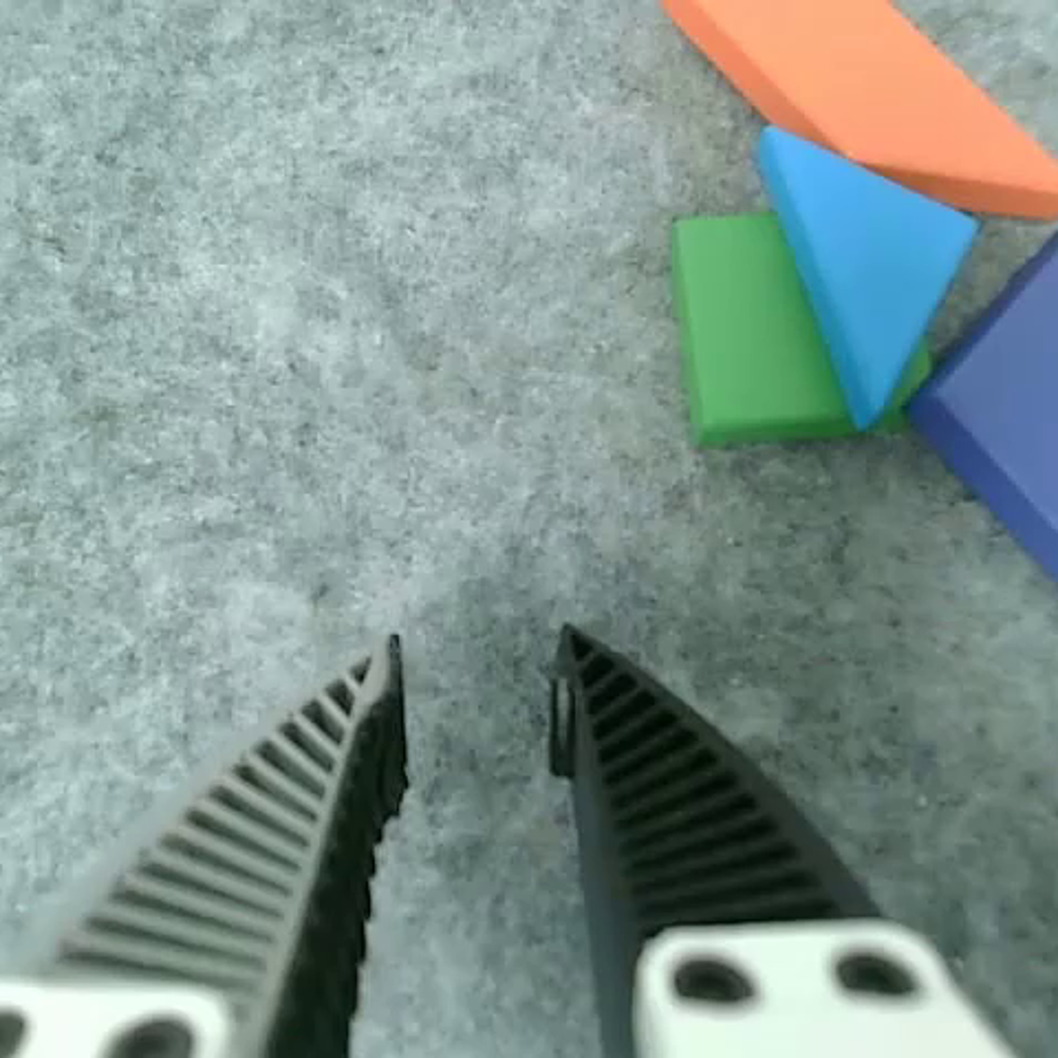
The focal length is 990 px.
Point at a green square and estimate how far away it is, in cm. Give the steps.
Pixel: (746, 331)
Endpoints: (752, 214), (774, 438)
Apparent size = sqrt((774 - 752)^2 + (438 - 214)^2) = 225 px
True size ≈ 3.3 cm
Distance from the camera = focal length * true size / apparent size = 990 * 3.3 / 225 = 14.5 cm
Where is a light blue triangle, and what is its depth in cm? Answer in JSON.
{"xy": [865, 245], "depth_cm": 13.7}
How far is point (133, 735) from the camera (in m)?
0.145
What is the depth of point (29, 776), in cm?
14.5
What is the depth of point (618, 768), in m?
0.105
